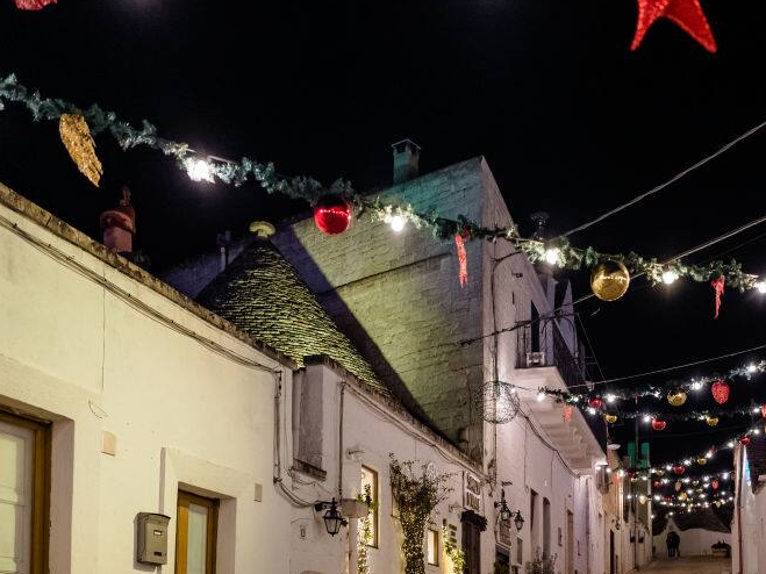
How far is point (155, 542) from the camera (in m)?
7.262
